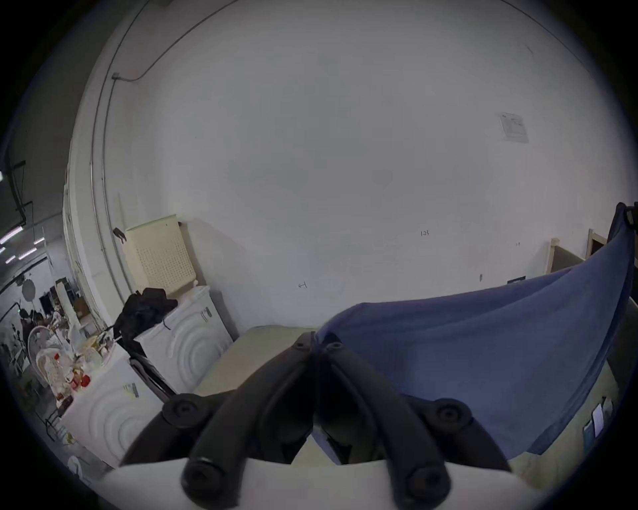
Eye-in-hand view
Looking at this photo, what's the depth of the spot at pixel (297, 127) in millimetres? 720
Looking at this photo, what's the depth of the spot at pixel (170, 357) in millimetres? 653
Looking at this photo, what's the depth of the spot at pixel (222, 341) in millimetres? 1039
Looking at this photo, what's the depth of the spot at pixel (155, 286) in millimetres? 766
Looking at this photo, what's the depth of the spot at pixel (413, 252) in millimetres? 804
